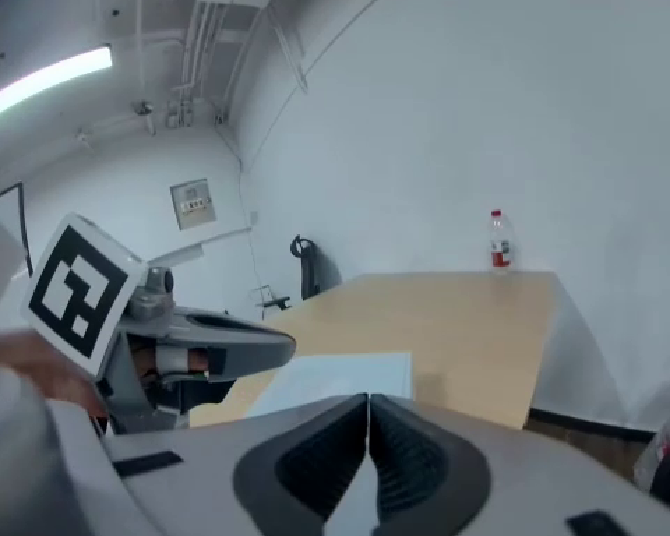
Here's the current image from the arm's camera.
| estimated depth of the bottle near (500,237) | 583 mm |
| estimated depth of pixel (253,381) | 475 mm |
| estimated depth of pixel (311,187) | 1508 mm |
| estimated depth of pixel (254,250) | 2847 mm |
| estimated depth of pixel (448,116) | 643 mm |
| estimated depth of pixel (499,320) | 386 mm |
